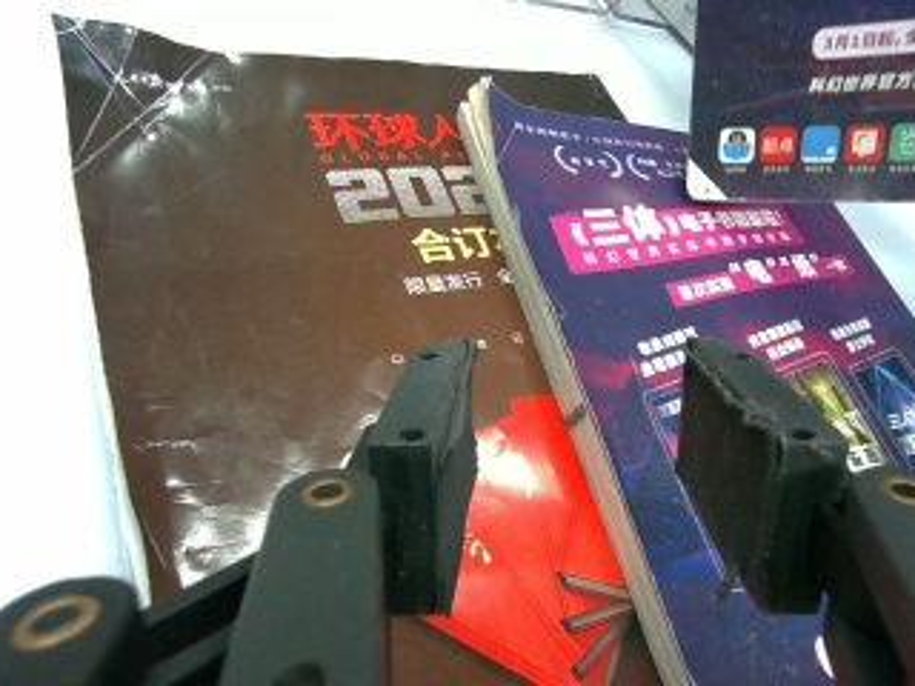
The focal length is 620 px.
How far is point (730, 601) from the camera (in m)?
0.16
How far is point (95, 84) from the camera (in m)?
0.18
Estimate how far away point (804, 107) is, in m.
0.23
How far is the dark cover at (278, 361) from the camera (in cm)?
16.4
